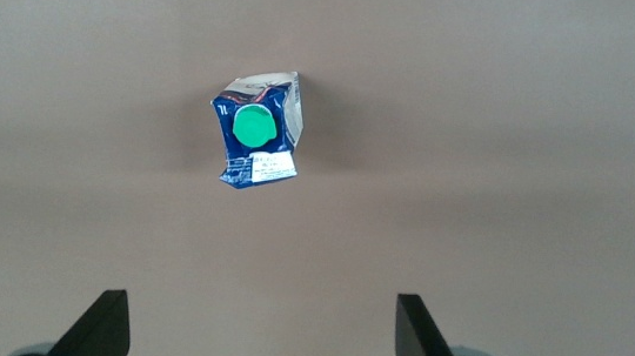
Which way to the green cap from the tool tip, left or right? Reply in plain English.

Looks like left.

From the fingertips, how far forward (along the gripper axis) is the green cap? Reply in plain English.

Approximately 0.201 m.

Using the camera on the wrist, should the hand be nudged up or down to point right at the green cap? Reply in plain English.

Shift up, then it points at the green cap.

